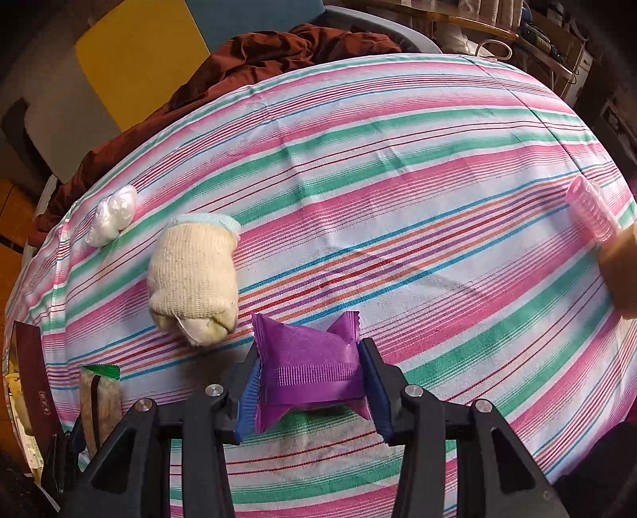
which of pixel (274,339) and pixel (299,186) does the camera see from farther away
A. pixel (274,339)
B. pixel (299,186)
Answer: B
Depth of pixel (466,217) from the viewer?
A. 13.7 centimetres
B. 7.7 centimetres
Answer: A
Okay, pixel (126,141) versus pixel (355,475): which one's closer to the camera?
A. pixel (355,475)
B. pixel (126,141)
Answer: A
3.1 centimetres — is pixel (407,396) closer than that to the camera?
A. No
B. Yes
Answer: A
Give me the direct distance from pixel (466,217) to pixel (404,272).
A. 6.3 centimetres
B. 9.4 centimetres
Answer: A
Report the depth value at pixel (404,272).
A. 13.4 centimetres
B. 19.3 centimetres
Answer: A
